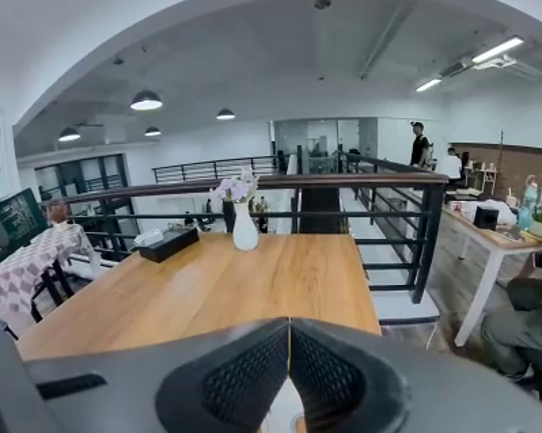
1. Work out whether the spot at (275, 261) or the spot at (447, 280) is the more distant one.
the spot at (447, 280)
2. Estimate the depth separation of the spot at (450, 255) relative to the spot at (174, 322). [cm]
135.2 cm
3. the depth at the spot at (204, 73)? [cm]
476.6 cm
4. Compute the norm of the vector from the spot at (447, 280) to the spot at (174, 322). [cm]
218.4 cm
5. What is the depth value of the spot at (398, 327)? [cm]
114.7 cm
